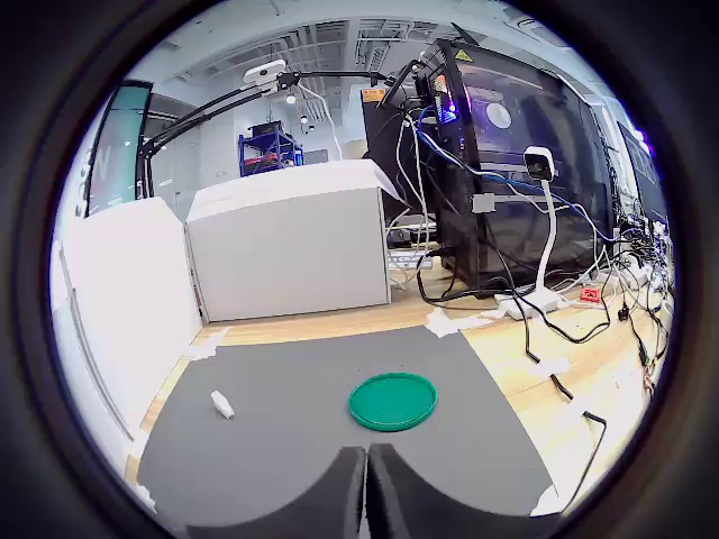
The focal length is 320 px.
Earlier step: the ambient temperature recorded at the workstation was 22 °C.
(1) What is the direct line distance between the spot at column 223, row 404 and the round dark-green lid at column 393, row 402? [inches] Leave out the unit.
Solution: 6.9
(2) Range to the round dark-green lid at column 393, row 402? [inches] Leave out the unit.
Solution: 11.2
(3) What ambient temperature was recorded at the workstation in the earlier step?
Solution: The recorded ambient temperature was 22 °C.
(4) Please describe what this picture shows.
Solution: A fisheye view shows a robot gripper above a grey mat on a wooden table, with a round green dish-like object and a small white item on the mat, and white boxes, cables and a large black enclosure behind.
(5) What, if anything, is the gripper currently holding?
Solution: Nothing; it is empty.
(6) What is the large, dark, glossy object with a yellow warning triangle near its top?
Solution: It appears to be a large black enclosure or cabinet with dark, glossy panels.
